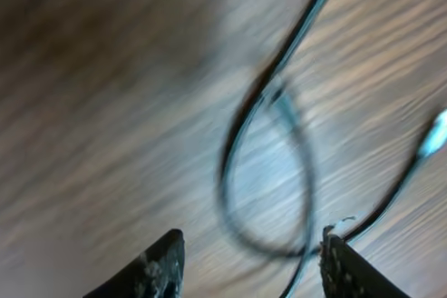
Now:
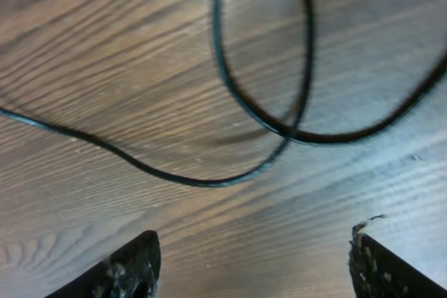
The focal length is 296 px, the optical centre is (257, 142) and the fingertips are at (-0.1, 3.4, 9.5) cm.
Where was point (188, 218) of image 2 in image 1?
out of view
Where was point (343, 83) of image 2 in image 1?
[338, 203]
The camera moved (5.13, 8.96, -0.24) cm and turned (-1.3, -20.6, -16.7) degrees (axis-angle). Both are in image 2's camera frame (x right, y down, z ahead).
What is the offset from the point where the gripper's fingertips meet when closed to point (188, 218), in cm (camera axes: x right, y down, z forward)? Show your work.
Same point in image 1: out of view, so can't triangulate
Depth by eye ≈ 24.6 cm
Right of the camera = (x − centre x) × depth ÷ focal length = (188 − 257) × 24.6 ÷ 296 = -5.7 cm
Down from the camera = (y − centre y) × depth ÷ focal length = (218 − 142) × 24.6 ÷ 296 = 6.3 cm
Offset = (right, down, depth) − fingertips = (-5.7, 6.3, 24.6) − (-0.1, 3.4, 9.5) = (-5.6, 2.9, 15.1) cm
If I closed now, would that point be between the fingertips? no
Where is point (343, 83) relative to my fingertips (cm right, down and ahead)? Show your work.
Same point in image 1: (338, 203)
Lens distortion: small
With the camera's turn undone = (338, 203) rotated by (1.3, 20.6, 16.7) degrees = (443, 247)
Shift in y = 247 − 83 = 164 px
Pixels from centre = 247 − 142 = 105 px
Depth = (focal length × move down − pixels from centre × move ahead) ÷ shift = (296 × 8.96 − 105 × (-0.24)) ÷ 164 = (2652.16 − (-25.2)) ÷ 164 = 2677.36 ÷ 164 = 16.3 cm
Right of the camera = (x − centre x) × depth ÷ focal length = (343 − 257) × 16.3 ÷ 296 = 4.7 cm
Down from the camera = (y − centre y) × depth ÷ focal length = (83 − 142) × 16.3 ÷ 296 = -3.2 cm
Offset = (right, down, depth) − fingertips = (4.7, -3.2, 16.3) − (-0.1, 3.4, 9.5) = (4.8, -6.6, 6.8) cm
If I closed now, would that point be between the fingertips? no
